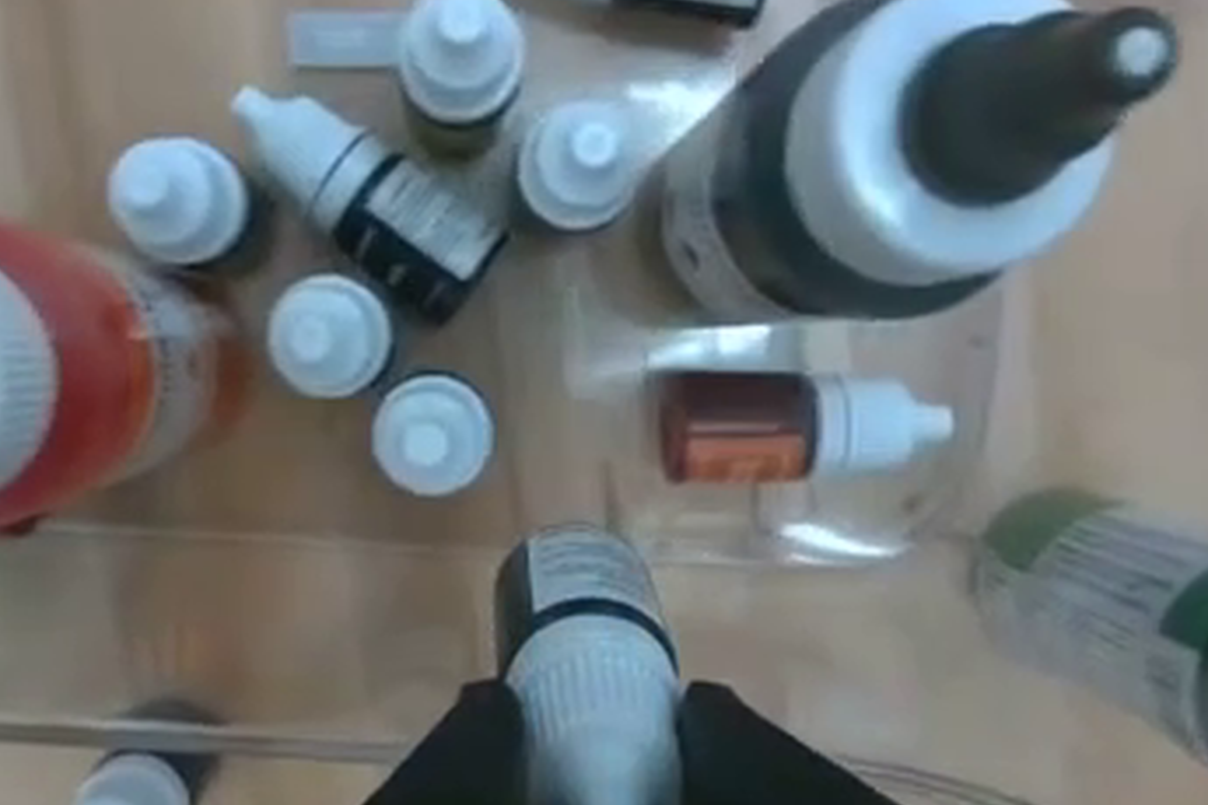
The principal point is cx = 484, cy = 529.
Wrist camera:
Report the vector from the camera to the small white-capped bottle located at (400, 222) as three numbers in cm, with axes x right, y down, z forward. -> (-1.3, -4.7, 17.3)
